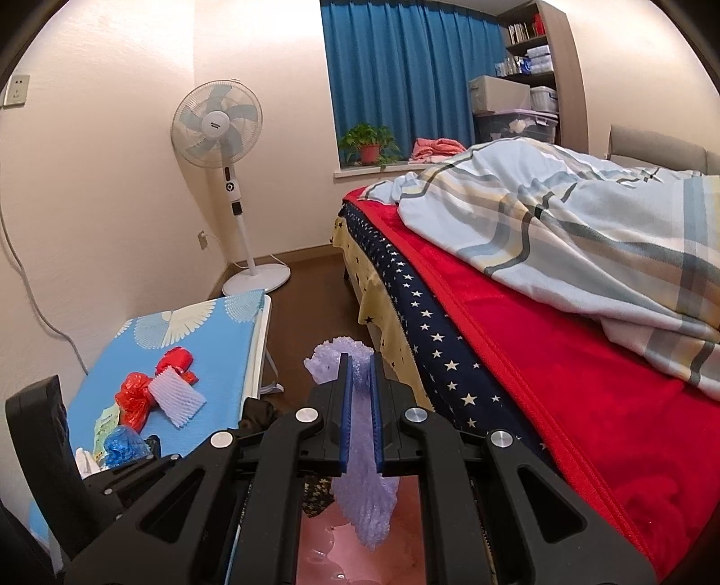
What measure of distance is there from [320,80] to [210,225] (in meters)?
1.030

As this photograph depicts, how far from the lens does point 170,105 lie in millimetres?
830

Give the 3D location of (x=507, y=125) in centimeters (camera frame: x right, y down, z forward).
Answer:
(115.1, -132.6, 163.4)

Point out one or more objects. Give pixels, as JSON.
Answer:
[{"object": "lilac foam net", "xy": [360, 472]}]

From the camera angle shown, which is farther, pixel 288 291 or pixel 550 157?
pixel 288 291

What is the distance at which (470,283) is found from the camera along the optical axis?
1.051 feet

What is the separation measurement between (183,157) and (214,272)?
0.649 m

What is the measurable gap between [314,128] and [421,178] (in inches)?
42.17

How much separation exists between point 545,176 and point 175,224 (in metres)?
1.276

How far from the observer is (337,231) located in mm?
1163

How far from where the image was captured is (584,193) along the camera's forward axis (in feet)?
0.967

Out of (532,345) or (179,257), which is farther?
(179,257)

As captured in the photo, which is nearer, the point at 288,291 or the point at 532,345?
the point at 532,345

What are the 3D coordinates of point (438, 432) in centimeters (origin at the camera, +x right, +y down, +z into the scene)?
(2.2, 3.8, 6.9)

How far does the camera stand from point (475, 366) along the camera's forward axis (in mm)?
228

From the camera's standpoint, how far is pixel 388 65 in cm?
167.3

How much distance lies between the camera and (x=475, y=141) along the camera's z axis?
79.77 inches

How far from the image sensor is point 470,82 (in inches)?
67.28
